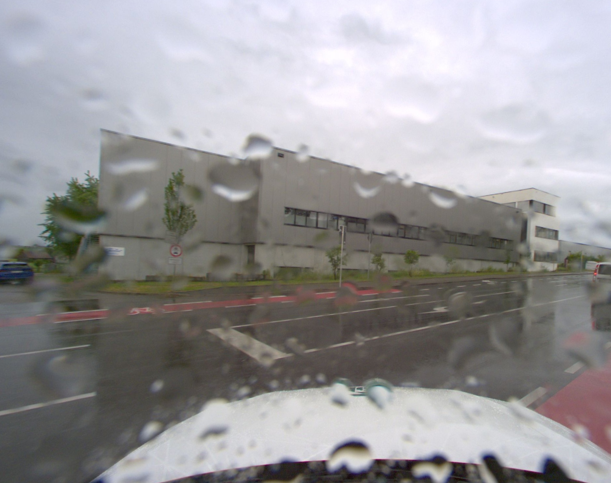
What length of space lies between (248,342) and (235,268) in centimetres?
2399

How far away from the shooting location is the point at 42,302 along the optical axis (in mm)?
13591

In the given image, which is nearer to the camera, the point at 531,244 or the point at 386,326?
the point at 386,326

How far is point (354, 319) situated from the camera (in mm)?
8175

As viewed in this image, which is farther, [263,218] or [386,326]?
[263,218]

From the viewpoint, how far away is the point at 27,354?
5.91 meters

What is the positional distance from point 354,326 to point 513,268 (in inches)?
1460

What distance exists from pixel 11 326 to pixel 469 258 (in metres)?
38.0

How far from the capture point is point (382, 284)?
1788 cm

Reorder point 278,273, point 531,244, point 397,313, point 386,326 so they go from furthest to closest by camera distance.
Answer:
point 531,244, point 278,273, point 397,313, point 386,326

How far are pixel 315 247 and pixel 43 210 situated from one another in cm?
6260

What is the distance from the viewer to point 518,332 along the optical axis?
635 cm

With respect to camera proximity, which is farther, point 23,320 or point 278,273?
point 278,273

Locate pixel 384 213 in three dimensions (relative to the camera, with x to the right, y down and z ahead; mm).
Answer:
(7832, -2631, 30314)

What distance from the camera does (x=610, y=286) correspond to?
42.1ft

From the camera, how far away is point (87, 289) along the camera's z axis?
18425 millimetres

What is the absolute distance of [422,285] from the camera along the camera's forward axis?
1857cm

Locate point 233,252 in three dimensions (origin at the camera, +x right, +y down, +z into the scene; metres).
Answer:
(-6.11, 1.05, 29.71)

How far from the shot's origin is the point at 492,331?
657 centimetres

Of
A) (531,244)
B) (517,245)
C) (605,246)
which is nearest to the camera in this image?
(517,245)

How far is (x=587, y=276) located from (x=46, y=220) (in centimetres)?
7843

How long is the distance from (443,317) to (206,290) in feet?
37.7

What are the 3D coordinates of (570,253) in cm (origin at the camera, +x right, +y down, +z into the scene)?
(5602, 231, 5886)
